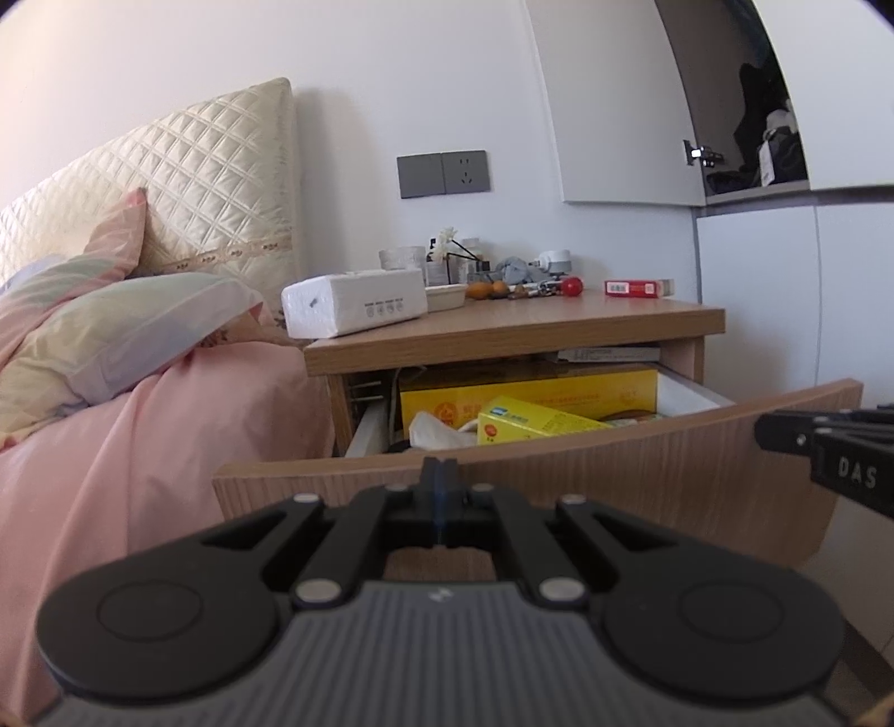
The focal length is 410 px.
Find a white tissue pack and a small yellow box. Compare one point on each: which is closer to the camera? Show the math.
White tissue pack: at (352, 301), depth ≈ 38.7 cm
Small yellow box: at (526, 422), depth ≈ 29.8 cm
Compare the depths: 29.8 < 38.7
Closer: small yellow box
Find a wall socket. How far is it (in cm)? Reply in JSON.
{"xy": [451, 174], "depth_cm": 73.7}
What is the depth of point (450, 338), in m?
0.34
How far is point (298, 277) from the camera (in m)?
0.67
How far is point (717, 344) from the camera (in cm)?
77.0
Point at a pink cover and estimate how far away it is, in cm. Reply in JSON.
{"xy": [112, 448], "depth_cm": 20.7}
